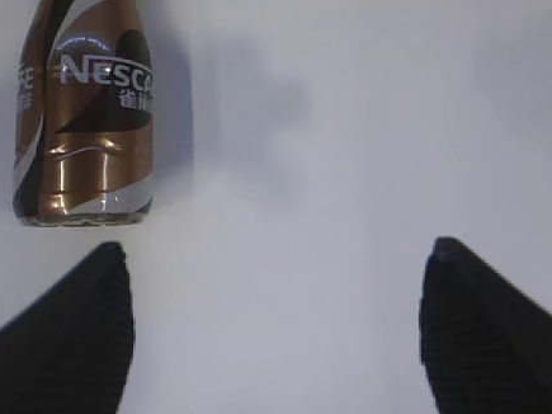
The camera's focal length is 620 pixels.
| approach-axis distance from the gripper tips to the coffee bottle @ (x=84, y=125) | 5.3 inches |
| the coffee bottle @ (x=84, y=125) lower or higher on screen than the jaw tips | higher |
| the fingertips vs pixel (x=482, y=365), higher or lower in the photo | higher |
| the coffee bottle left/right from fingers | left: 3.0 inches |
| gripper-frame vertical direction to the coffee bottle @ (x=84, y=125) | down |
